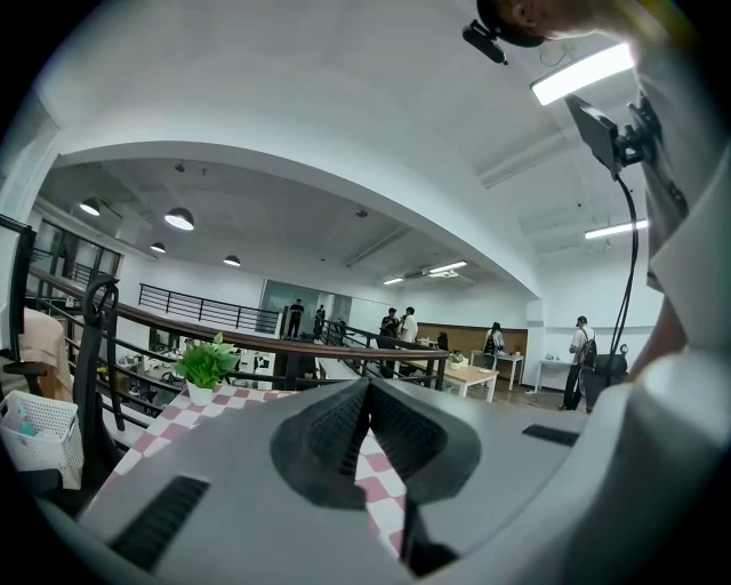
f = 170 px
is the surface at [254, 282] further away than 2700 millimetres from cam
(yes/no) yes
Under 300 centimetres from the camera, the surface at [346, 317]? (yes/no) no
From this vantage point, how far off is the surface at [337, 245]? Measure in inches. 206.3 inches from the camera.
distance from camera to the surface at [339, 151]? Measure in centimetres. I'd say 109.8 centimetres.
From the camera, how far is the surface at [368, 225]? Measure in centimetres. The camera is 400.0 centimetres from the surface at [368, 225].
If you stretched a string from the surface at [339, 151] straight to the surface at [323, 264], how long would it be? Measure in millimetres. That's roughly 5170 millimetres.
